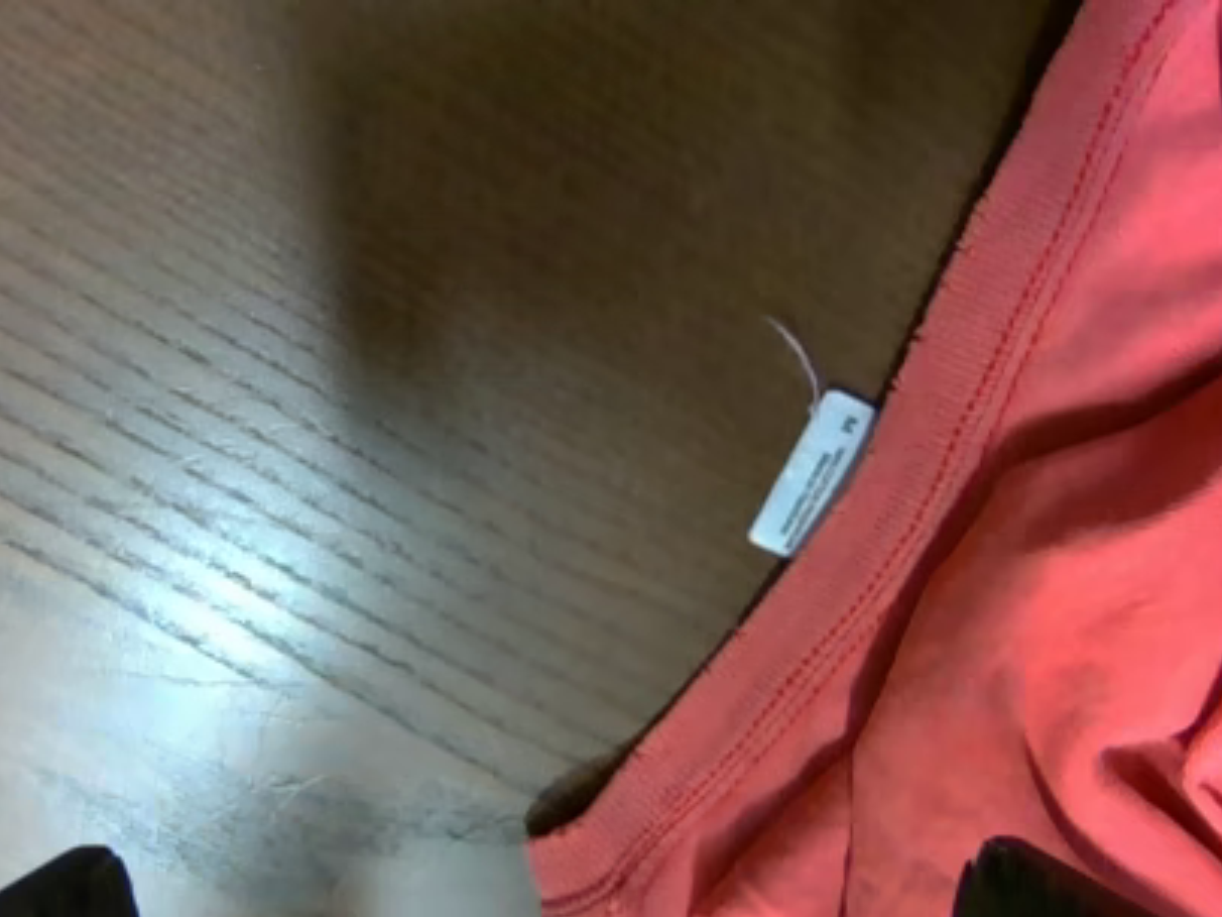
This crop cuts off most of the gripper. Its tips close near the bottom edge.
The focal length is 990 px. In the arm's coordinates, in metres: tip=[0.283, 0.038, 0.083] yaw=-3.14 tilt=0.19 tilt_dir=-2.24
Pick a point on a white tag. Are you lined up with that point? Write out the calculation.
White tag: at (821, 464)
Going straight down, the gripper lands at: (485, 575)
Offset right in the picture: about 0.062 m
Offset up in the picture: about 0.020 m
Picture right, in the arm's axes = (cos(yaw), sin(yaw)) = (cos(-3.14), sin(-3.14)) = (-1.000, -0.002)
Picture up, in the arm's axes = (-sin(yaw), cos(yaw)) = (0.002, -1.000)
Move = offset right * picture right + offset up * picture up = 0.062 * (-1.000, -0.002) + 0.020 * (0.002, -1.000) = (-0.062, -0.020) m
Goal = tip + move = (0.283, 0.038) + (-0.062, -0.020) = (0.221, 0.018) m
Distance to move = sqrt((-0.062)^2 + (-0.020)^2) = 0.065 m
Lined up (within 0.02 m)? 0.065 >= 0.02, so no
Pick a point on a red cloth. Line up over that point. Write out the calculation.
Red cloth: at (1123, 640)
Going straight down, the gripper lands at: (485, 575)
Offset right in the picture: about 0.110 m
Offset up in the picture: about -0.006 m
Picture right, in the arm's axes = (cos(yaw), sin(yaw)) = (cos(-3.14), sin(-3.14)) = (-1.000, -0.002)
Picture up, in the arm's axes = (-sin(yaw), cos(yaw)) = (0.002, -1.000)
Move = offset right * picture right + offset up * picture up = 0.110 * (-1.000, -0.002) + (-0.006) * (0.002, -1.000) = (-0.110, 0.006) m
Goal = tip + move = (0.283, 0.038) + (-0.110, 0.006) = (0.173, 0.044) m
Distance to move = sqrt((-0.110)^2 + 0.006^2) = 0.110 m
Already lined up (within 0.02 m)? 0.110 >= 0.02, so no
